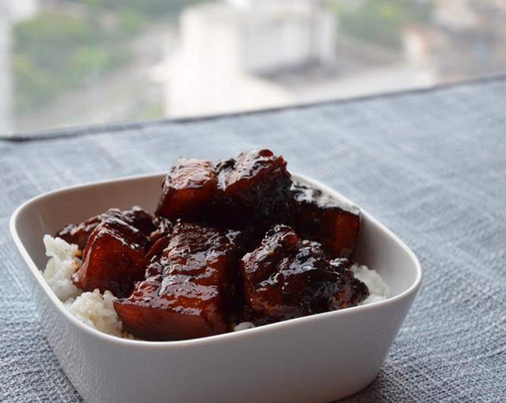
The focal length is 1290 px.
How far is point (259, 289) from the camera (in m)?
0.452
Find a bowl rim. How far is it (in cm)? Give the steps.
Position in the image: (221, 336)
Edge pixels: (24, 260), (419, 284)
Size in the image = sqrt((419 - 24)^2 + (284 - 260)^2) = 396 px
Actual size: about 14.0 cm
Distance = focal length * actual size / size in the image = 1290 * 14.0 / 396 = 45.6 cm
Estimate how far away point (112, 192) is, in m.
0.563
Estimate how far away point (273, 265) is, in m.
0.459
